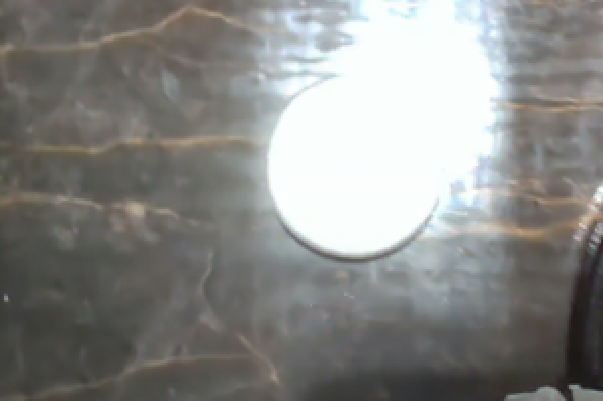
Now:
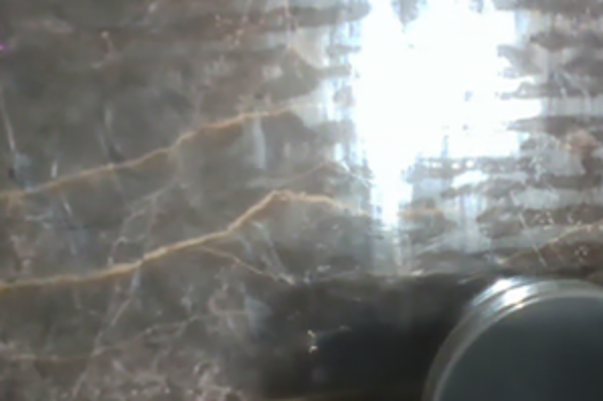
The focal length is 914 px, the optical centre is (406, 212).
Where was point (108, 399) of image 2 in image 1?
[72, 127]
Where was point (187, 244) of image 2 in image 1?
[130, 35]
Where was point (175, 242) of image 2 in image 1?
[123, 33]
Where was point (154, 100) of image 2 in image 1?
out of view
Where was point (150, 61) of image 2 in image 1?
out of view
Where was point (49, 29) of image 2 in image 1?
out of view
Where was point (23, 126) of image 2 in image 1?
out of view
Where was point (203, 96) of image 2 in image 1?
out of view
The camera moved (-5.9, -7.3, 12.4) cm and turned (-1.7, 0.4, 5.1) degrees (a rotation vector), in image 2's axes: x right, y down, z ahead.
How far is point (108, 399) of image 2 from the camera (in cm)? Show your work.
Same point in image 1: (72, 127)
Lens distortion: small
Corrected for the turn = (72, 127) rotated by (1.7, -0.4, -5.1) degrees = (56, 130)
Parallax in y = 130 − 399 = -269 px
Pixels from centre = 130 − 212 = -82 px
Depth = (focal length × move down − pixels from centre × move ahead) / parallax = (914 × (-7.3) − (-82) × 12.4) / (-269) = (-6672.2 − (-1016.8)) / (-269) = -5655.4 / (-269) = 21.0 cm
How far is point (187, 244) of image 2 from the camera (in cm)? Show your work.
Same point in image 1: (130, 35)
Lens distortion: small
Corrected for the turn = (130, 35) rotated by (1.7, -0.4, -5.1) degrees = (105, 32)
Parallax in y = 32 − 244 = -212 px
Pixels from centre = 32 − 212 = -180 px
Depth = (focal length × move down − pixels from centre × move ahead) / parallax = (914 × (-7.3) − (-180) × 12.4) / (-212) = (-6672.2 − (-2232)) / (-212) = -4440.2 / (-212) = 20.9 cm
